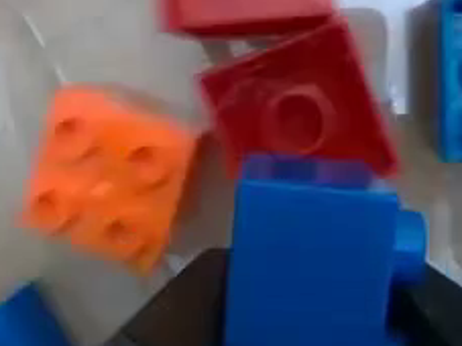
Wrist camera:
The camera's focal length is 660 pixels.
**Question:** I'd like to know the width of the small orange block near column 104, row 188. Measure in cm. Just the number.
**Answer:** 3.1

**Question:** How far do you reckon the red block near column 290, row 102 is from the small orange block near column 104, row 188 (cm)? Just the number.
**Answer:** 4.2

